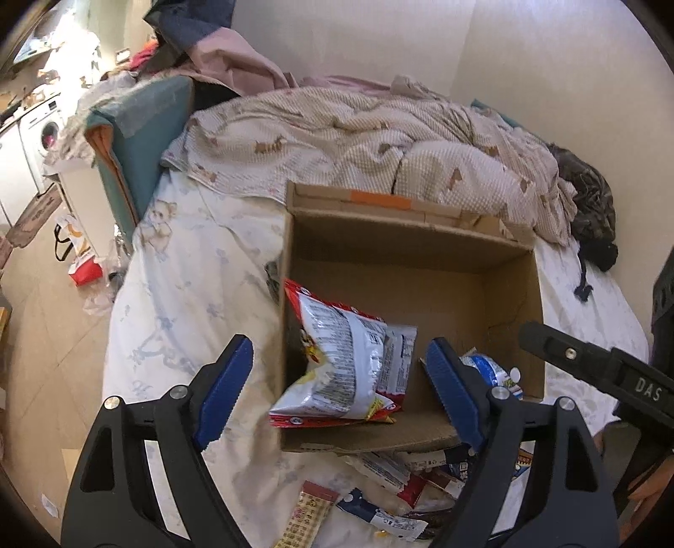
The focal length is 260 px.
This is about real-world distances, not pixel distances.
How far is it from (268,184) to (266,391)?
381 millimetres

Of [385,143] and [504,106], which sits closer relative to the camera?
[385,143]

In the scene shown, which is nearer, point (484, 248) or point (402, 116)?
point (484, 248)

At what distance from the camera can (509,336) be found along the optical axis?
10.76 inches

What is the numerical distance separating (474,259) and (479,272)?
61 mm

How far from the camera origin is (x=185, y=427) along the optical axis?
0.181 feet

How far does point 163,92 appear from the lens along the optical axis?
14.30 inches

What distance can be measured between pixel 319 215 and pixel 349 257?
0.313 feet

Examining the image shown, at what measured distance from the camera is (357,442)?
6.69 inches

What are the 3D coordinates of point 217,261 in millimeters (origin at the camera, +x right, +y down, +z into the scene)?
(-175, -12, 348)

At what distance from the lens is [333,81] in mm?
1085

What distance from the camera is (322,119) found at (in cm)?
54.9

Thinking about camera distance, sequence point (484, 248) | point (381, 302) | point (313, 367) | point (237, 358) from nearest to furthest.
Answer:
point (237, 358) < point (313, 367) < point (484, 248) < point (381, 302)

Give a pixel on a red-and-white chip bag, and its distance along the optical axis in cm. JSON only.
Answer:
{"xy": [337, 363], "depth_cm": 14.9}

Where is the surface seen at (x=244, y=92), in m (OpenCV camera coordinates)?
(-0.323, -0.611, 0.697)

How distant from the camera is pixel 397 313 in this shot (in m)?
0.295

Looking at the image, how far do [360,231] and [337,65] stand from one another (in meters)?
1.483

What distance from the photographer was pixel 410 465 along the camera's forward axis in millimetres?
208
